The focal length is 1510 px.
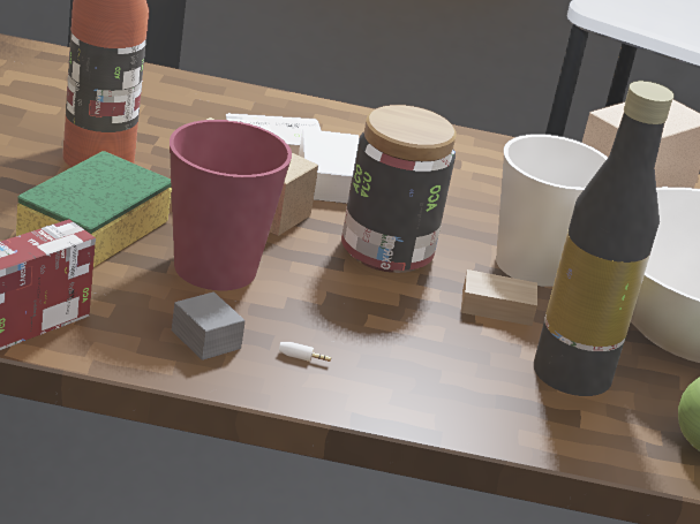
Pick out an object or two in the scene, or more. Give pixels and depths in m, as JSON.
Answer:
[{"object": "plug", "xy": [301, 351], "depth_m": 1.072}, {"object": "block", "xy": [208, 325], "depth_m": 1.052}, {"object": "cup", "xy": [540, 203], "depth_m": 1.171}]

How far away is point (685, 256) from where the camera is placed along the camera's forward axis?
1.24m

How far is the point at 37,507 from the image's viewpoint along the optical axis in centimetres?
181.6

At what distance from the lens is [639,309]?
3.659ft

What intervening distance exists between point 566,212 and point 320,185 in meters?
0.22

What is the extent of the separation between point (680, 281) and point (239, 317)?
0.39 m

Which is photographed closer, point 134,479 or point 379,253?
point 379,253

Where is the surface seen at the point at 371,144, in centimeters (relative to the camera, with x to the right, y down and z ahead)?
(1.7, -9.0, 115.7)

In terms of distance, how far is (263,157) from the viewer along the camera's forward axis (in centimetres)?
115.0

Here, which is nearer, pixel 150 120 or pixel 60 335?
pixel 60 335

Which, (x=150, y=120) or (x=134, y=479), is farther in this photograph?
(x=134, y=479)

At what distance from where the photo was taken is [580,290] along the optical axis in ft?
3.45

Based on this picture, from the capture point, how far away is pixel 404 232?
117.6 cm

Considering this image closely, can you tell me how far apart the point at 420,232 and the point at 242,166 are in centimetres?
14.7

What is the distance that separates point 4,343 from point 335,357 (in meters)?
0.23

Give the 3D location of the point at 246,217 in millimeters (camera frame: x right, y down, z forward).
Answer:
(-75, -33, 1101)

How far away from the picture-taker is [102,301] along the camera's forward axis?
1.10 m

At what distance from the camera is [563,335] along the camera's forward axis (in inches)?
42.32
